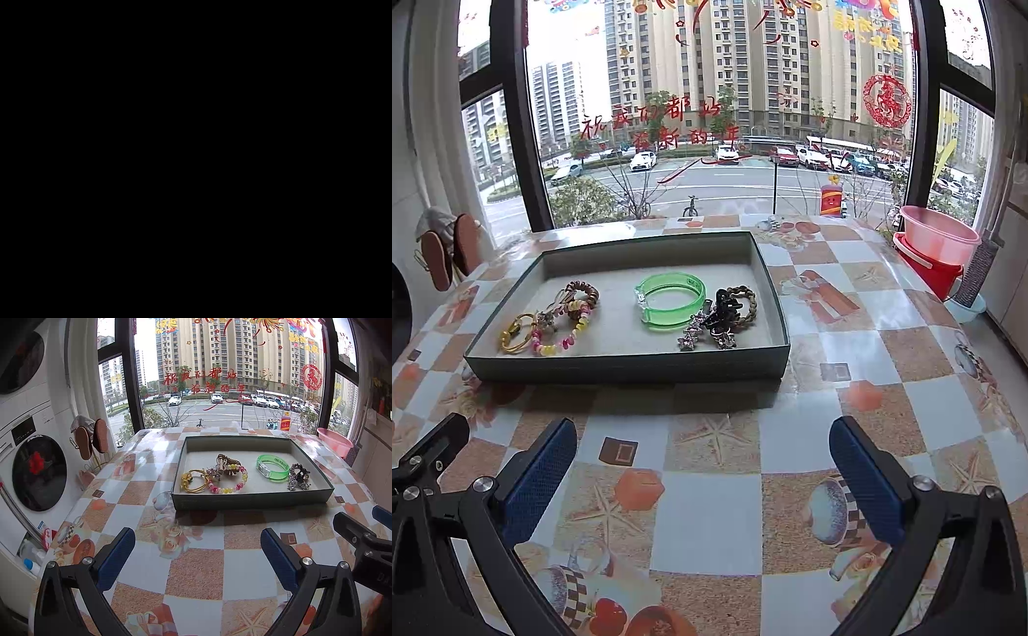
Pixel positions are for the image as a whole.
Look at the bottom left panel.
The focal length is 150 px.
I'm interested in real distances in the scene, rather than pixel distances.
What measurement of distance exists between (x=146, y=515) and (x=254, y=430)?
0.458 metres

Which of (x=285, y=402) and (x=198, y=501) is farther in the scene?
(x=285, y=402)

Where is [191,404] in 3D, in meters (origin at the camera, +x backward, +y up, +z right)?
(-1.098, 0.661, -0.050)

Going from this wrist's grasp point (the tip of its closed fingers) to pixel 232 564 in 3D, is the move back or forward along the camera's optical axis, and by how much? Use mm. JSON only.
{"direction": "forward", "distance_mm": 29}

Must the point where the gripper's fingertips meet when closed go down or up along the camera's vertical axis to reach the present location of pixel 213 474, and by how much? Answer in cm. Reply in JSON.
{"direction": "up", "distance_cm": 5.5}

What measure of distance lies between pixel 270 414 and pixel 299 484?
1.126m

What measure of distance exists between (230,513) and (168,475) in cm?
14.9

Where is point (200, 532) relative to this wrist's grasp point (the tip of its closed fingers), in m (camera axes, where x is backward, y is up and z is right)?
(-0.068, -0.029, 0.004)

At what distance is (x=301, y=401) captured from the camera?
3.127 feet

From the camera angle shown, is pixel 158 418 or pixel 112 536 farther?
pixel 158 418

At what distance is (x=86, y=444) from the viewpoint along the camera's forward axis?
2.520 ft

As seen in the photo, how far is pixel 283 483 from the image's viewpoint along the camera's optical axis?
0.851 ft

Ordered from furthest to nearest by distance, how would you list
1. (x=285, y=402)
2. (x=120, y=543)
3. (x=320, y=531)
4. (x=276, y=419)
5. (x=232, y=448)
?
(x=276, y=419) > (x=285, y=402) > (x=232, y=448) > (x=320, y=531) > (x=120, y=543)

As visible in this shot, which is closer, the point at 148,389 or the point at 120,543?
the point at 120,543

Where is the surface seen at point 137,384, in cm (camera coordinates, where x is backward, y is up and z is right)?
(-95.9, 82.6, -49.4)

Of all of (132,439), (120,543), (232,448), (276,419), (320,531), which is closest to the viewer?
(120,543)

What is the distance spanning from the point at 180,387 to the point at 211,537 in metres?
1.176

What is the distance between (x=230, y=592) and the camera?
0.132 meters

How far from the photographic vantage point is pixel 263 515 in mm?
212

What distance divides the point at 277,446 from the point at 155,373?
3.657ft

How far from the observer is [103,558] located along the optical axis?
0.062 meters

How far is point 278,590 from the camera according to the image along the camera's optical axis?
0.407 feet

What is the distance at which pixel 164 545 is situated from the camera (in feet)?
0.605

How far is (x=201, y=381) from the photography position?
0.964 m

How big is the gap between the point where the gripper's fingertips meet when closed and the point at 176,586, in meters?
0.083

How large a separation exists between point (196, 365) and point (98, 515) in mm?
1182

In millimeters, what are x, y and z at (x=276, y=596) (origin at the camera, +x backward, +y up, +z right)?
(-119, -125, 89)
